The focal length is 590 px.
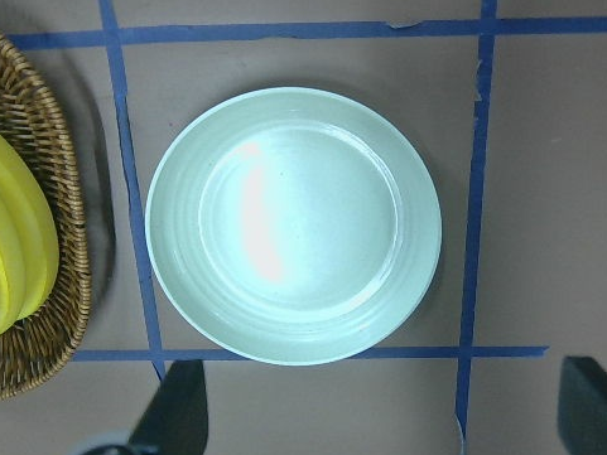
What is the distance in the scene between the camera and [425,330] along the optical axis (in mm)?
442

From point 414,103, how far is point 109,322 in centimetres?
27.7

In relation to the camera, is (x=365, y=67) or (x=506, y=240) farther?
(x=506, y=240)

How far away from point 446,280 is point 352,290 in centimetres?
6.9

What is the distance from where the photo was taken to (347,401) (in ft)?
1.535

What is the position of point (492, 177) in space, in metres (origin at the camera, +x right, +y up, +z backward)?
(0.129, 0.035, -0.397)

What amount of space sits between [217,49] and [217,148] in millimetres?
62

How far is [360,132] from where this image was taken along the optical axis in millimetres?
378

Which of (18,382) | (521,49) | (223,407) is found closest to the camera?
(521,49)

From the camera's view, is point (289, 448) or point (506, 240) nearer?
point (506, 240)

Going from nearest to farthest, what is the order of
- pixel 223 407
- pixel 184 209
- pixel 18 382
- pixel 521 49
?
pixel 521 49
pixel 184 209
pixel 18 382
pixel 223 407

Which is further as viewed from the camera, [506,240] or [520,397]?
[520,397]

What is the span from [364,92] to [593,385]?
0.944 ft

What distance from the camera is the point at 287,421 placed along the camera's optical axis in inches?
18.84

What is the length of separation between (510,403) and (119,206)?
0.334m

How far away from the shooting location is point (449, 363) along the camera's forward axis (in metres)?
0.450

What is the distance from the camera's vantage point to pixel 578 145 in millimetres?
385

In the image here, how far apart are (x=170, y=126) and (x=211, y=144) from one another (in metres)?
0.034

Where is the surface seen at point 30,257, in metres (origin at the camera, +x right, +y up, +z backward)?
(-0.173, -0.019, -0.386)

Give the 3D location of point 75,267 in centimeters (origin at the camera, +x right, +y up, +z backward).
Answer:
(-15.2, -2.7, -40.3)

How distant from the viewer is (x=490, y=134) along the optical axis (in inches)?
15.23

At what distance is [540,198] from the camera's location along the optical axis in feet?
1.311

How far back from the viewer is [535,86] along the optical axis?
374 millimetres
